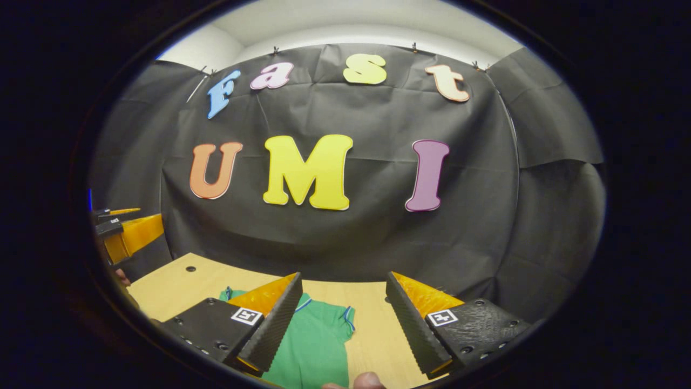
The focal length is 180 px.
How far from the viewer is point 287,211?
0.650 meters

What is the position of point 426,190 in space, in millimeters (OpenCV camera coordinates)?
(303, -37, 602)

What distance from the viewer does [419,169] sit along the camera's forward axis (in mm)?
596

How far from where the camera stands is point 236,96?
1.985 feet

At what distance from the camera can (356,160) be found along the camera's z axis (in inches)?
24.32

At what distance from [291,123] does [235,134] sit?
0.923 ft

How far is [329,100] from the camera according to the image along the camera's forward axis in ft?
2.000

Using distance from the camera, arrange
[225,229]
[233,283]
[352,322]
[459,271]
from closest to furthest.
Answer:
[352,322], [233,283], [459,271], [225,229]

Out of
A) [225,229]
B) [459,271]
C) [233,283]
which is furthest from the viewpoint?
[225,229]

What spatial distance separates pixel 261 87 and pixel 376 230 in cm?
93.2

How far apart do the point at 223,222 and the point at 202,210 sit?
0.509 ft

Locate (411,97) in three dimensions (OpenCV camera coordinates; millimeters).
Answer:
(279, -494, 586)

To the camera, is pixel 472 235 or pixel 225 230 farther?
pixel 225 230

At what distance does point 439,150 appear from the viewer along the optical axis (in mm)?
583

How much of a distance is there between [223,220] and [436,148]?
38.11 inches

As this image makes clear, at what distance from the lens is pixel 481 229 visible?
1.786ft

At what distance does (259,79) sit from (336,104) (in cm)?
48.3

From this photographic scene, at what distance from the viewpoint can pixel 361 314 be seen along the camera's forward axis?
438 millimetres

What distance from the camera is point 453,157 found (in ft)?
1.904

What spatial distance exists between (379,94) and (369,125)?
0.181m

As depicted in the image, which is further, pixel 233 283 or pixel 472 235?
pixel 472 235

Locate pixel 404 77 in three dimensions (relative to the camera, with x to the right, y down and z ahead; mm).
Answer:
(271, -638, 579)
